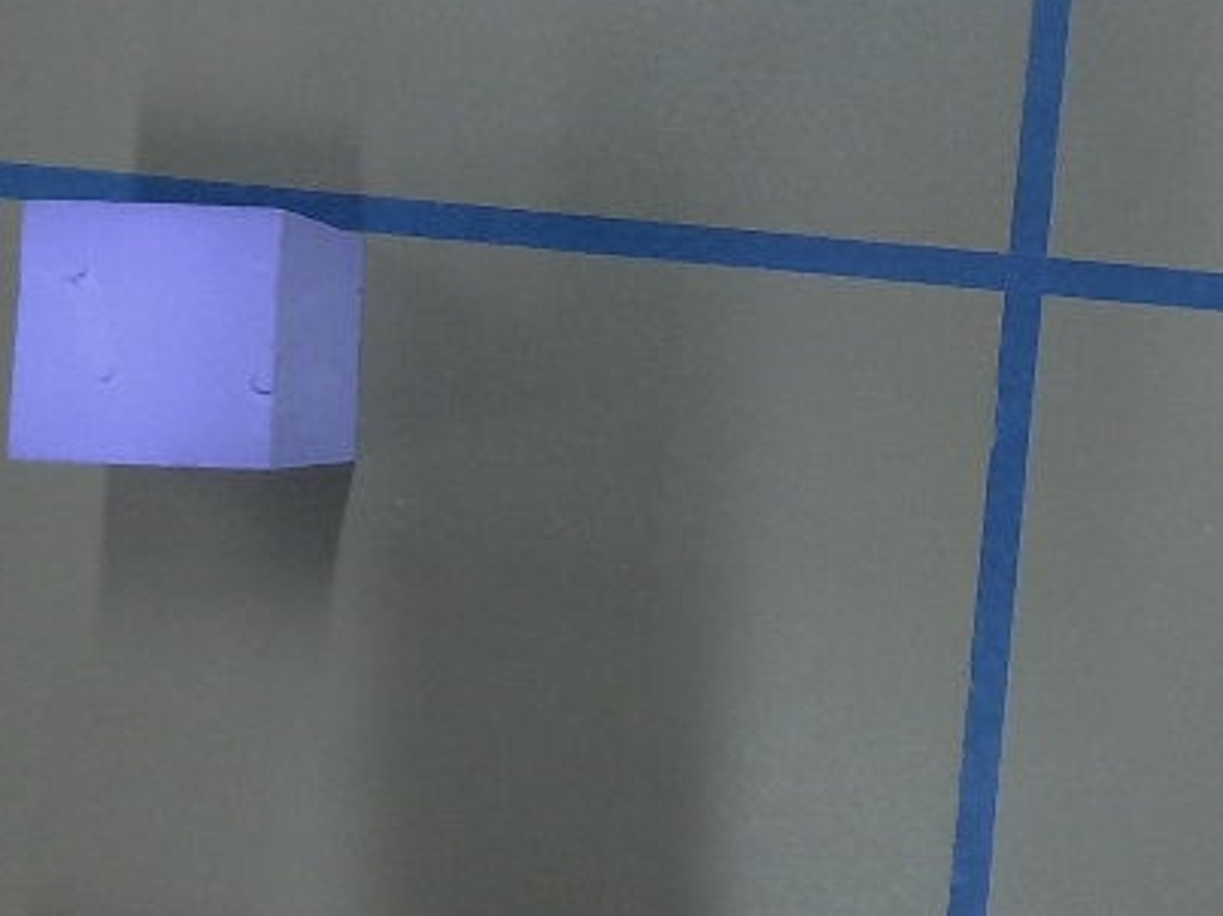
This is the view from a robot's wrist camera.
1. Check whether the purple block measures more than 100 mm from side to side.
No
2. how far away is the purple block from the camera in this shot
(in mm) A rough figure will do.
~321 mm
